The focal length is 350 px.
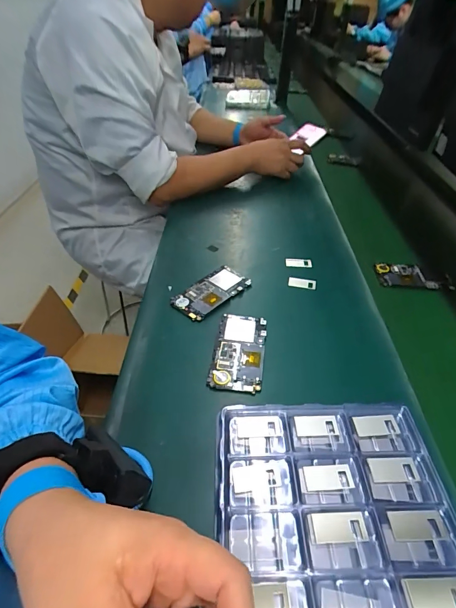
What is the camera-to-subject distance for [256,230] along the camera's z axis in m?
0.722

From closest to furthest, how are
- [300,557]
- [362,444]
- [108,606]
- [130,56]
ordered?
[108,606] → [300,557] → [362,444] → [130,56]

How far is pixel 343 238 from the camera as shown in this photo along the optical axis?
0.634 metres

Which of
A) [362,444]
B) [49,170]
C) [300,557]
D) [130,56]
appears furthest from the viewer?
[49,170]

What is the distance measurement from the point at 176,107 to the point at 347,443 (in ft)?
2.580

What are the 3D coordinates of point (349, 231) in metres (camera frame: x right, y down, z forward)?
(0.352, -0.210, 1.029)

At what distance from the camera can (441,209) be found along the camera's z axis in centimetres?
88.3

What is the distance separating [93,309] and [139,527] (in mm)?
1616

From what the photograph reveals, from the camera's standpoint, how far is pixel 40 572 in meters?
0.160

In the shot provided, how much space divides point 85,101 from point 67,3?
14.1 centimetres

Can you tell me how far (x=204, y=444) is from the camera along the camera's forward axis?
1.221ft

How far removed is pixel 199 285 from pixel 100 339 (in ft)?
1.446

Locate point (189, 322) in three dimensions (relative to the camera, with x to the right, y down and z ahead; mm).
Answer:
(-55, 27, 513)

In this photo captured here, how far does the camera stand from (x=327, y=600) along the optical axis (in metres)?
0.269

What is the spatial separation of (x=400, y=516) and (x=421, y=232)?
2.681ft

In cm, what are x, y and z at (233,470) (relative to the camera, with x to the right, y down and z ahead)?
(0.6, 15.9, 33.9)

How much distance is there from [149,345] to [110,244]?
513 millimetres

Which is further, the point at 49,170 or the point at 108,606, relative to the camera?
the point at 49,170

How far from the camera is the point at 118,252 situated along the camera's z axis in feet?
2.964

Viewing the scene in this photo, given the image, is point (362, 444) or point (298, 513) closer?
point (298, 513)

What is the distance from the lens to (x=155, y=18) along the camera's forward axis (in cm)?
77.8

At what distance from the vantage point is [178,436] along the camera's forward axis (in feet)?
1.246

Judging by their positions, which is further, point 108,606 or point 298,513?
point 298,513
